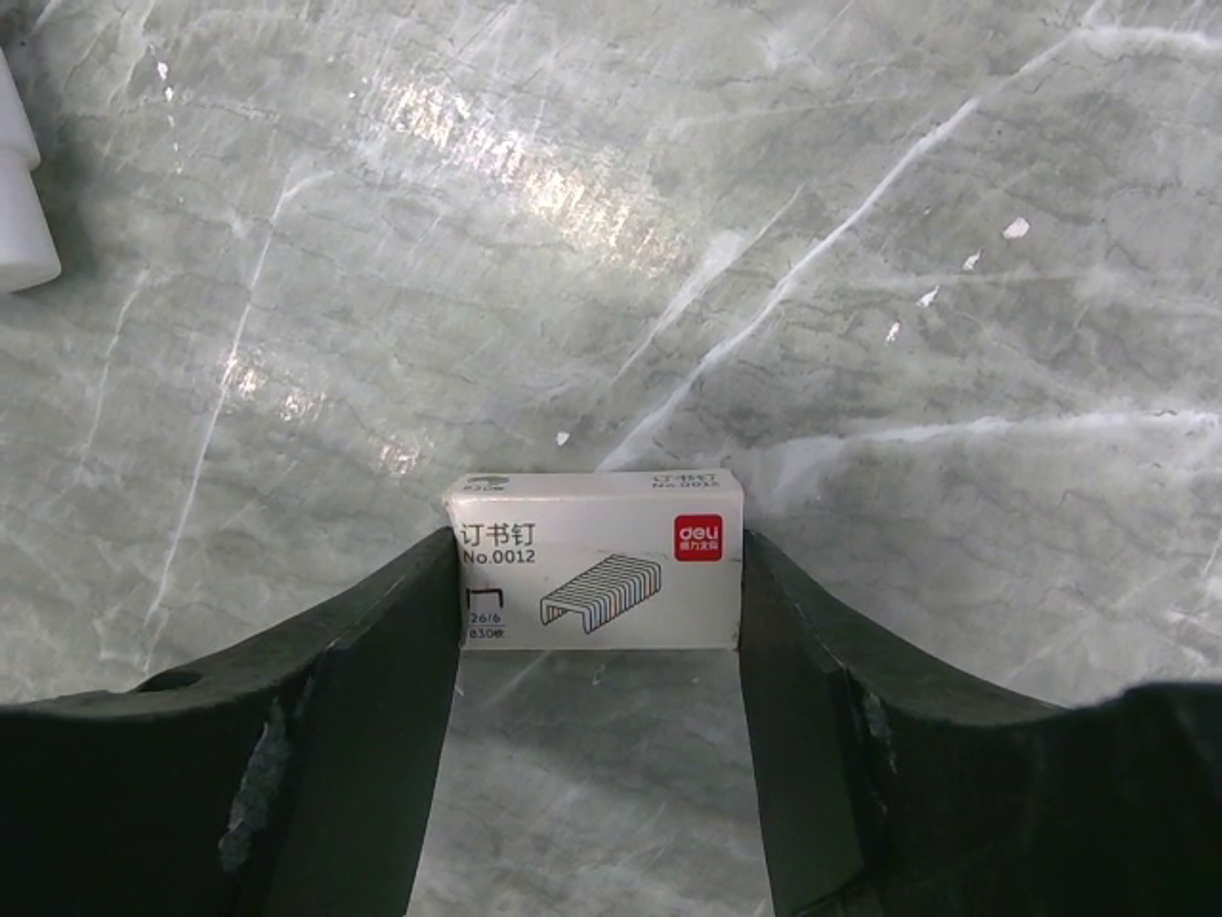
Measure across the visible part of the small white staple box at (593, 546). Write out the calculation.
True size ≈ 3.3 cm
Opposite edges: (593, 474), (593, 648)
Apparent size = 648 - 474 = 174 px
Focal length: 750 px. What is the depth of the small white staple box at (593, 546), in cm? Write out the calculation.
Distance = focal length · true size / apparent size = 750 · 3.3 / 174 = 14.2 cm
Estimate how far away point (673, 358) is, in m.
0.146
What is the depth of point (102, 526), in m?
0.154
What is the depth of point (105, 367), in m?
0.149
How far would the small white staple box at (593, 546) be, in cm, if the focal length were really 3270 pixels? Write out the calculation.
Distance = focal length · true size / apparent size = 3270 · 3.3 / 174 = 62.0 cm
